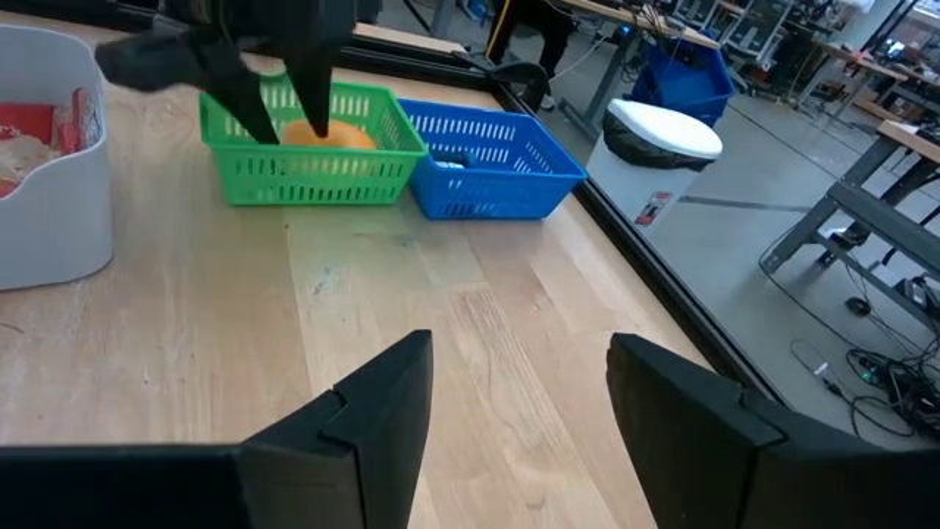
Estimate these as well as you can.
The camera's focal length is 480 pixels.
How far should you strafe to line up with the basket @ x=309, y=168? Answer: Left by 12.8 centimetres
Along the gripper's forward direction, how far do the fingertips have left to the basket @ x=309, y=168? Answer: 24.5 centimetres
